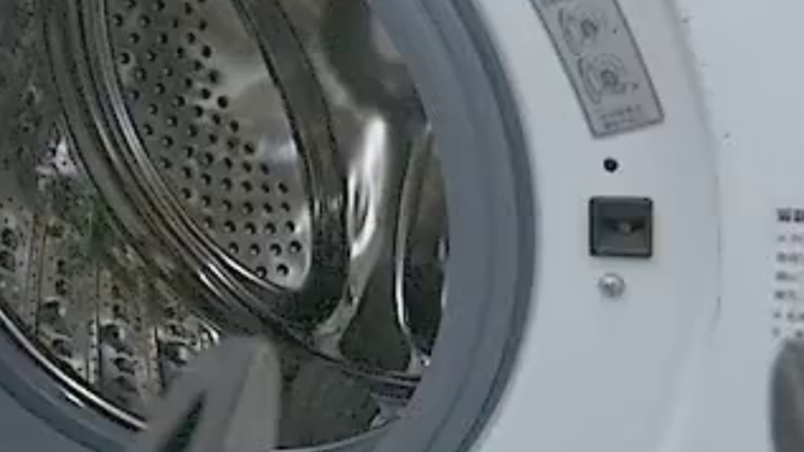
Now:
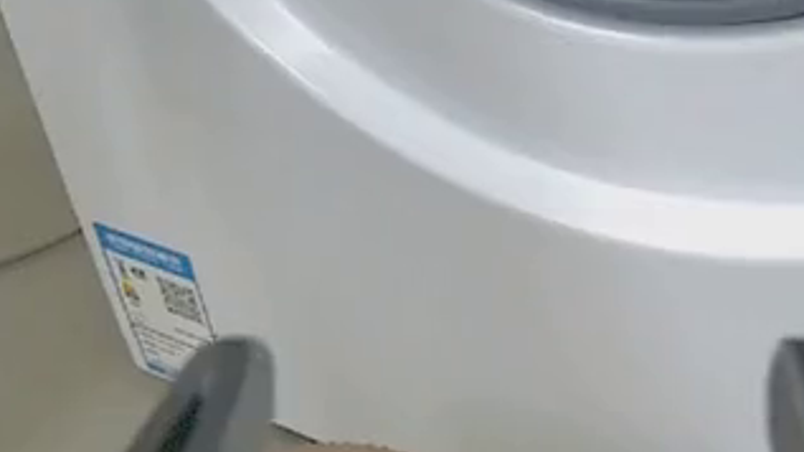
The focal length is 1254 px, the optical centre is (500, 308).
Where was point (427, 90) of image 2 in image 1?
out of view
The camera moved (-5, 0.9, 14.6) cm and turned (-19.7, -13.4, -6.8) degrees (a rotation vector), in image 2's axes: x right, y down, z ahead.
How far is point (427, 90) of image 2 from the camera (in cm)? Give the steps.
In image 1: out of view, so can't triangulate
Estimated depth ≈ 49.0 cm
